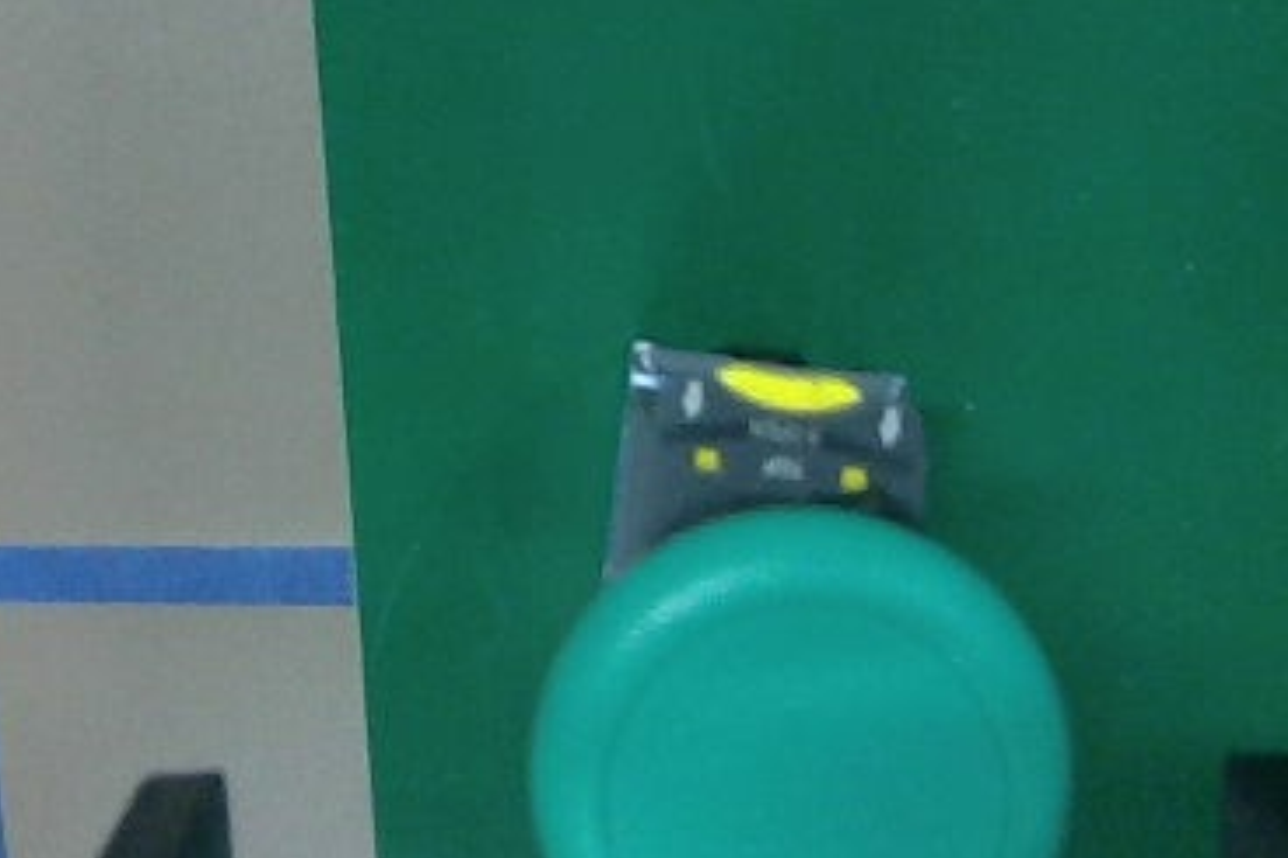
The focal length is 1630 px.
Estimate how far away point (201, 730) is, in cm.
27.5
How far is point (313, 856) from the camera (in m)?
0.275
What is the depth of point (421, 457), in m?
0.188
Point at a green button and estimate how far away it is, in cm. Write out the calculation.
Pixel: (803, 747)
Opposite edges: (533, 772), (1065, 772)
Apparent size = 1065 - 533 = 532 px
Actual size: about 4.9 cm
Depth = focal length * actual size / apparent size = 1630 * 4.9 / 532 = 15.0 cm
